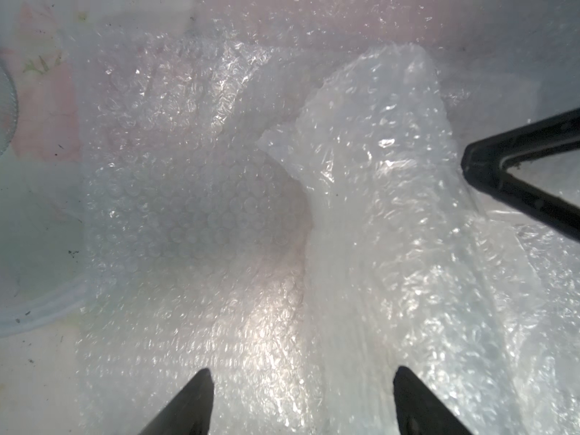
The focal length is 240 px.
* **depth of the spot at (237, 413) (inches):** 6.7
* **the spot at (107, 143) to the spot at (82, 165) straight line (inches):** 0.9
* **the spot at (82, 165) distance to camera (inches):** 7.2
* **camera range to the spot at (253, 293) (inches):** 6.8
